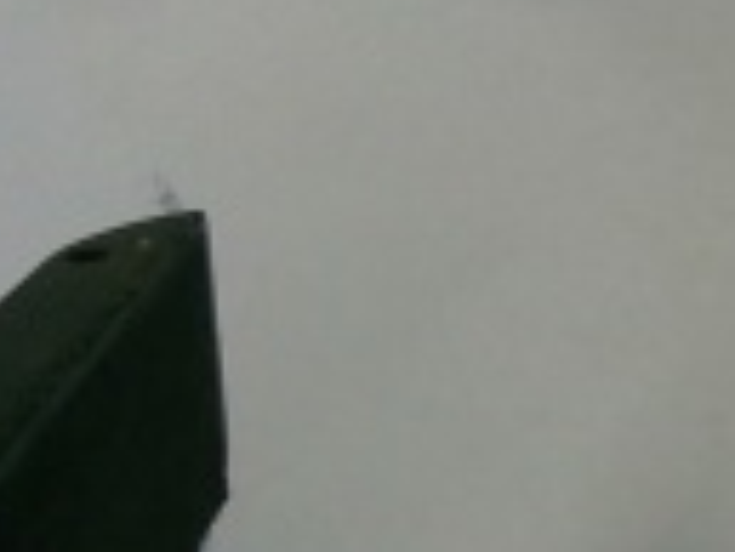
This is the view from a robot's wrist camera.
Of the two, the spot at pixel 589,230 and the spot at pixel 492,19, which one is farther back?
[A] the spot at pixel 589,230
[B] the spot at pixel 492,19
B

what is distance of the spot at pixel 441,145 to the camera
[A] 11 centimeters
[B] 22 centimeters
B

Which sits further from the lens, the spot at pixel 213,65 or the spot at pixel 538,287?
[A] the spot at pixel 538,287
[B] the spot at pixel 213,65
B

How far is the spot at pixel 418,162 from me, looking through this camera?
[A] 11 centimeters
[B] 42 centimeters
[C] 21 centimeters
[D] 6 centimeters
C

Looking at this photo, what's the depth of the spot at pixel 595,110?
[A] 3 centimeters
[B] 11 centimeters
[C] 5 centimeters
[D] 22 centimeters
D

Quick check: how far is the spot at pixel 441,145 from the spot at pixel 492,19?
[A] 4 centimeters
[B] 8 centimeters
A

